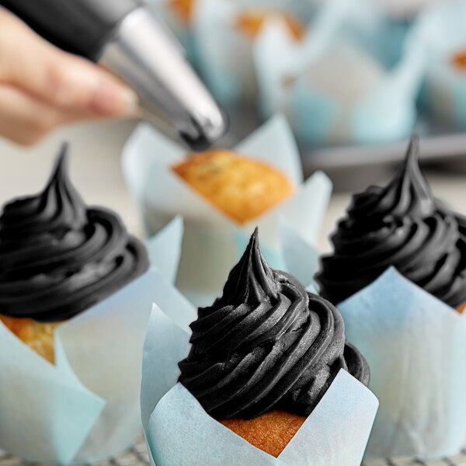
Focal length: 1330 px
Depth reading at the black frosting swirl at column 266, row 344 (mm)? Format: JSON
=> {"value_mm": 369}
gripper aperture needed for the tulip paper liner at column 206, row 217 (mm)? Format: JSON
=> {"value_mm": 75}
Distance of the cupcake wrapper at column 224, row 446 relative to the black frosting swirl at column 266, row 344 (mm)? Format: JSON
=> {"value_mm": 32}
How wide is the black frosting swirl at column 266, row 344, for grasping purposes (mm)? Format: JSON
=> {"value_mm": 49}
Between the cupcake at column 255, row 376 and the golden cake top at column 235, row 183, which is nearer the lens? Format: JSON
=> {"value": "cupcake"}
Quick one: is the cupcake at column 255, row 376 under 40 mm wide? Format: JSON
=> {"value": false}
